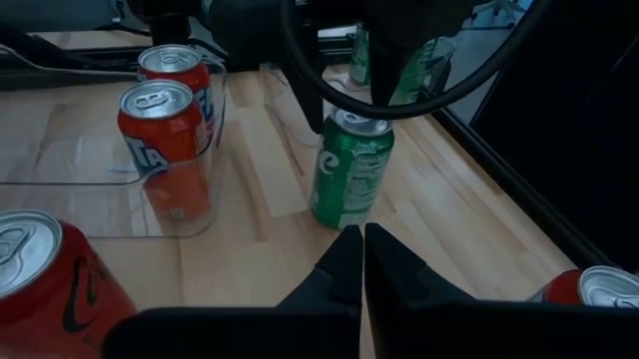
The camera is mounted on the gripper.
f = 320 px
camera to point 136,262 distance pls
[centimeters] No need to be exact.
It's roughly 30 cm from the lens.
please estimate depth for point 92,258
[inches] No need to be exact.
Depth: 8 in.
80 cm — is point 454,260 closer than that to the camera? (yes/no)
Yes
